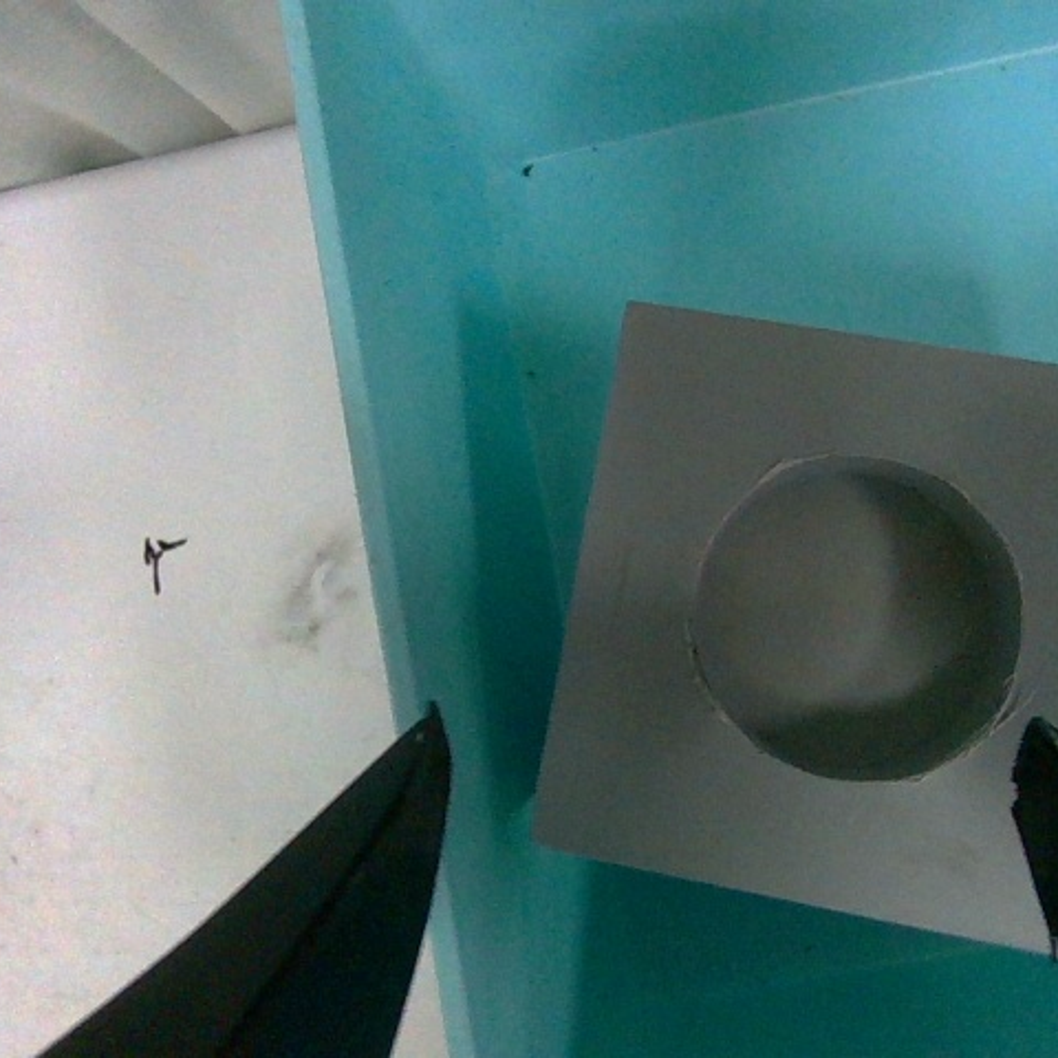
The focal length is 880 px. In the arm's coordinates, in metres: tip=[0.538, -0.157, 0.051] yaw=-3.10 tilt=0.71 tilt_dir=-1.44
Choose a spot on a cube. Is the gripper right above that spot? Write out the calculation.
Cube: pixel (657, 510)
Where the gripper would land: (704, 721)
Error right in the image ≈ -0.007 m
Error up in the image ≈ 0.032 m
Image right, in the arm's axes = (cos(yaw), sin(yaw)) = (cos(-3.10), sin(-3.10)) = (-0.999, -0.042)
Image up, in the arm's axes = (-sin(yaw), cos(yaw)) = (0.042, -0.999)
Move = error right × image right + error up × image up = -0.007 × (-0.999, -0.042) + 0.032 × (0.042, -0.999) = (0.008, -0.032) m
Target = tip + move = (0.538, -0.157) + (0.008, -0.032) = (0.546, -0.189) m
Length of the move = √(0.008² + (-0.032)²) = 0.033 m
Lined up (within 0.02 m)? 0.033 ≥ 0.02, so no
